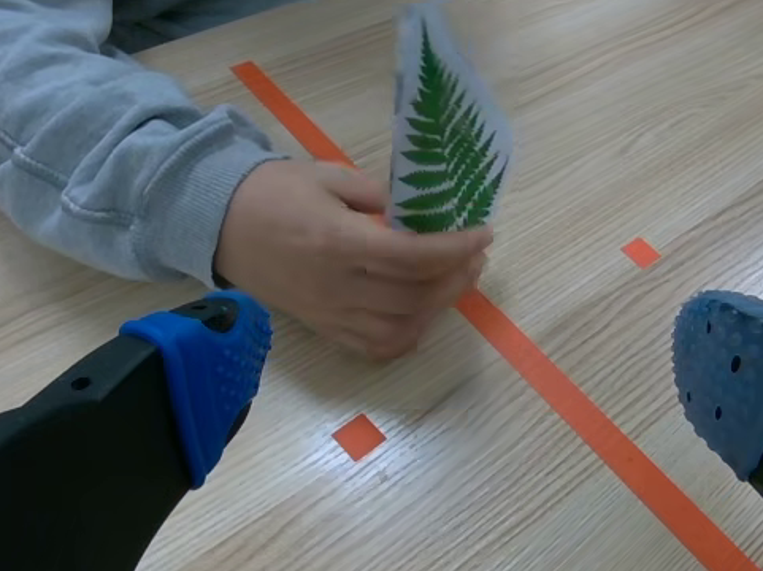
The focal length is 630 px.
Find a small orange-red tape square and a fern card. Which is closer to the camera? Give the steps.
Small orange-red tape square: pixel (359, 436), depth ~ 31.6 cm
Fern card: pixel (454, 183), depth ~ 28.2 cm
Depths: 28.2 < 31.6
Closer: fern card
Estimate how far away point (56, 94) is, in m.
0.321
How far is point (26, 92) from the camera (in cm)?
32.6
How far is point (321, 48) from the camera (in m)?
0.514
